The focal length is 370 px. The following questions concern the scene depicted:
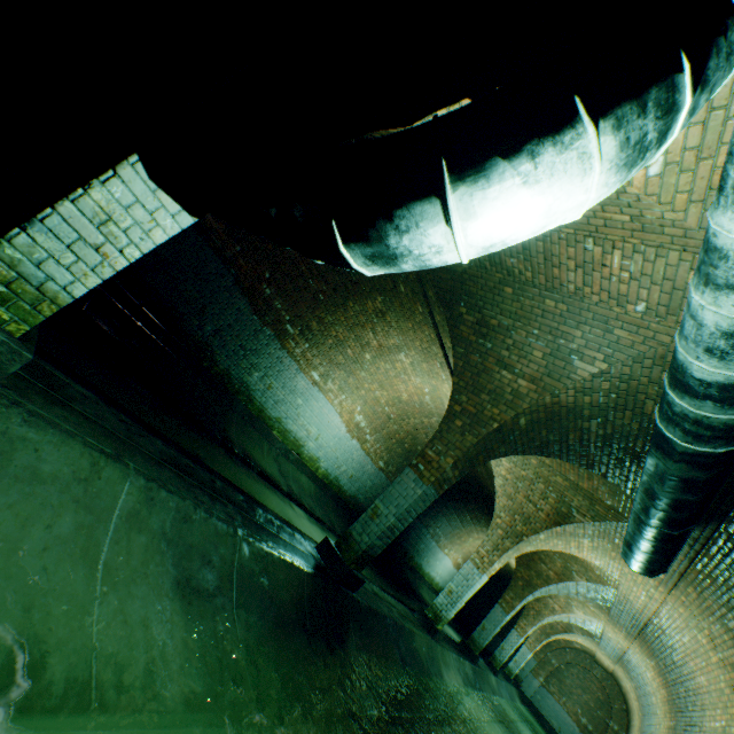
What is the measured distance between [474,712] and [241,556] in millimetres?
8496

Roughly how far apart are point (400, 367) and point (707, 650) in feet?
28.1

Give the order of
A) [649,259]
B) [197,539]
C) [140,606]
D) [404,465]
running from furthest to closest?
[404,465] > [649,259] > [197,539] > [140,606]

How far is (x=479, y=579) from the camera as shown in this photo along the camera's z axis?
346 inches

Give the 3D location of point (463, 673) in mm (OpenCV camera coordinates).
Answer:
(2581, 8170, 9773)

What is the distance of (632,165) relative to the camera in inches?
58.4

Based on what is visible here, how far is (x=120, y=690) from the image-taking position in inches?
69.5

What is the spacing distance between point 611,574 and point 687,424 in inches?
350

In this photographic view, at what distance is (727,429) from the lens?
111 inches

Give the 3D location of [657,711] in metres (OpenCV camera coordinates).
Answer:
(9.71, 11.51, 12.26)

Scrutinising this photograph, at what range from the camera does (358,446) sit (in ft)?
39.4

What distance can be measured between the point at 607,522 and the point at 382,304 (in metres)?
6.50

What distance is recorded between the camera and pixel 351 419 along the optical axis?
36.9ft

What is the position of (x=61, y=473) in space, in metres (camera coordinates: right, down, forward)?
(-1.79, 0.62, 2.15)

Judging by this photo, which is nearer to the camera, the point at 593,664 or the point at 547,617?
the point at 547,617

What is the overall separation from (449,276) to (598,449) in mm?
3512

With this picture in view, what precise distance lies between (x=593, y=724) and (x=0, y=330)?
30.1m

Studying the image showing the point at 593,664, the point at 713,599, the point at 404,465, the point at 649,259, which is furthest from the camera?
the point at 593,664

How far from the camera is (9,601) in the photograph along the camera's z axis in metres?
1.62

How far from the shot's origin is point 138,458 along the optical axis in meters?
2.81

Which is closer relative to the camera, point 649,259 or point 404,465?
point 649,259

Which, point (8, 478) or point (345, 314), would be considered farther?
point (345, 314)

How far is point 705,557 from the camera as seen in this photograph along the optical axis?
5.80 m
